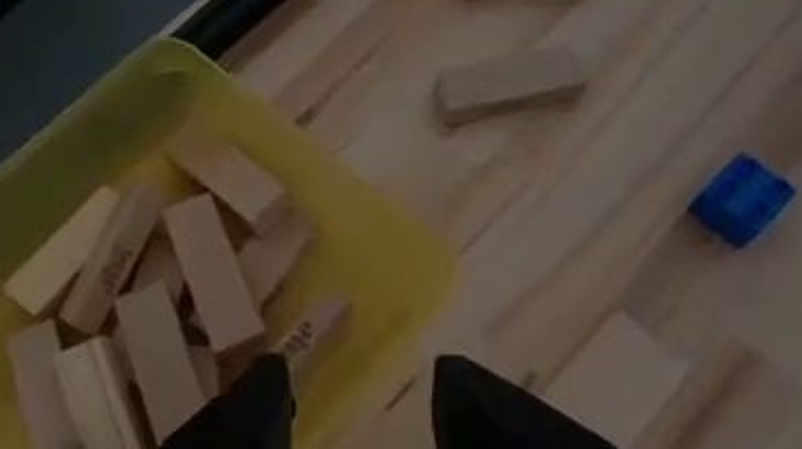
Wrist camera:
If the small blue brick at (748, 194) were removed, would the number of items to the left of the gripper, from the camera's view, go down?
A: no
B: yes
A: no

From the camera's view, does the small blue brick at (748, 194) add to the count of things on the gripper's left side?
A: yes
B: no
B: no

